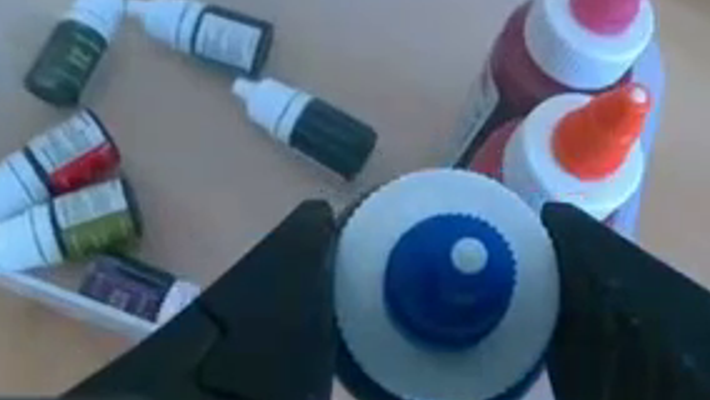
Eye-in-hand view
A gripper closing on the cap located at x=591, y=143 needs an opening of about 0.014 metres.
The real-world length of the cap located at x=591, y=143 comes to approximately 0.025 metres.
